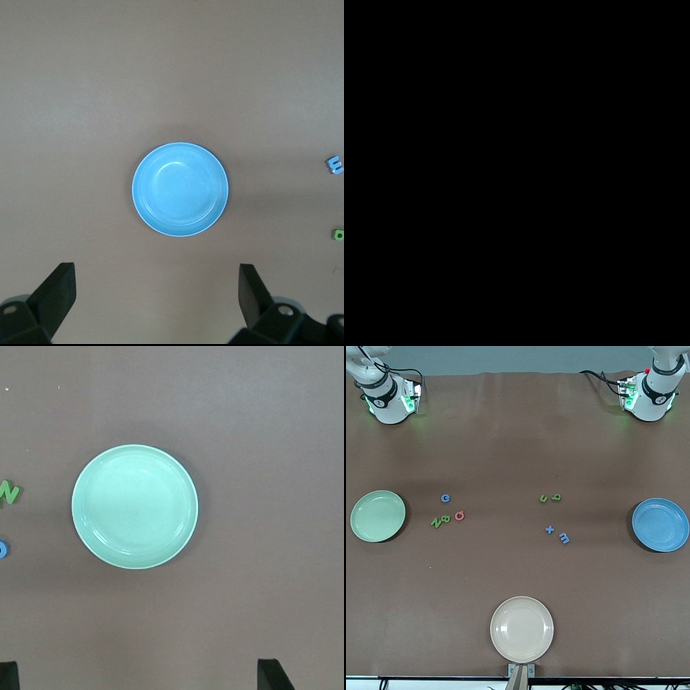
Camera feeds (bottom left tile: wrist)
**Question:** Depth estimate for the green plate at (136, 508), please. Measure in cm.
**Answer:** 65.3 centimeters

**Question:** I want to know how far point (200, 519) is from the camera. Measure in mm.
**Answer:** 661 millimeters

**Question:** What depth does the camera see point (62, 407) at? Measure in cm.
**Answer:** 62.7 centimeters

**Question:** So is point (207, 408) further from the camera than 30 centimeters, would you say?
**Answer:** yes

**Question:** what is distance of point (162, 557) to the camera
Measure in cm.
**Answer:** 65.4 centimeters

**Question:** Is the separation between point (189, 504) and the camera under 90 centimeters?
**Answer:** yes

